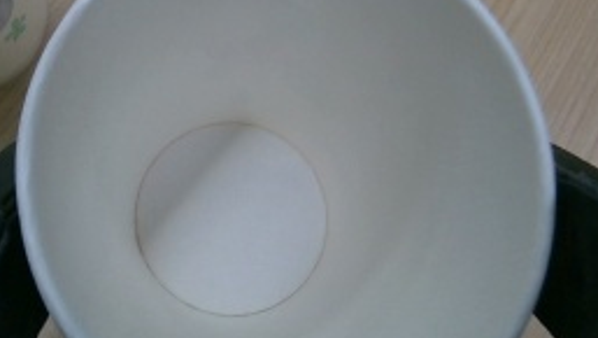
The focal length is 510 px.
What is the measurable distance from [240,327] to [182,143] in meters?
0.050

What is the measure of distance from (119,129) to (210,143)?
44mm

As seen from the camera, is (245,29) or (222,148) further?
(222,148)

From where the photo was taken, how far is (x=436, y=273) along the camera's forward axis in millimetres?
90

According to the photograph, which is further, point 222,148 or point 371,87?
point 222,148

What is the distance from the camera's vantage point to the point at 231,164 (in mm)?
136

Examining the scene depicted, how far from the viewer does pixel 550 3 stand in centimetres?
18.2

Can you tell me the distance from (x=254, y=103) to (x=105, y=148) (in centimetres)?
4.7

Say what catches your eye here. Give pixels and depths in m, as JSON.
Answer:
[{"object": "white paper cup", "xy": [278, 208], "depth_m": 0.136}]

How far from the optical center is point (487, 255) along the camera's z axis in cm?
8.3

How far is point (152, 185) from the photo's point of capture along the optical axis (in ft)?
0.416

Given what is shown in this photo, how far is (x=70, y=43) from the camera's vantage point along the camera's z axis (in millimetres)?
66

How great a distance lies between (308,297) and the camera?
12.0 cm

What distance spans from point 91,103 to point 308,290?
0.071 meters

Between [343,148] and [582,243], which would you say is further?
[343,148]

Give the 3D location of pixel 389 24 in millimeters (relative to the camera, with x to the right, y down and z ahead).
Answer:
(16, -26, 92)

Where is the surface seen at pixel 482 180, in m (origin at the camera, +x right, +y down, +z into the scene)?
(0.029, 0.002, 0.088)

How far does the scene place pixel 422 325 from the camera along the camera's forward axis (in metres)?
0.085
